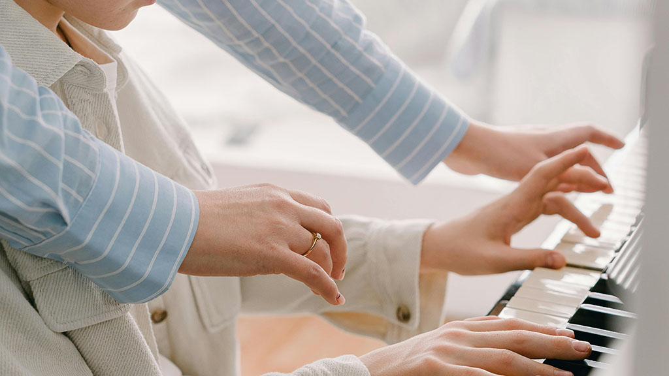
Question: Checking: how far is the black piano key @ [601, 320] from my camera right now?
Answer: roughly 88.4 centimeters

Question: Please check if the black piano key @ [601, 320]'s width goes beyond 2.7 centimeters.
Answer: no

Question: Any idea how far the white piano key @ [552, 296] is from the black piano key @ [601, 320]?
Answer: roughly 6.3 centimeters

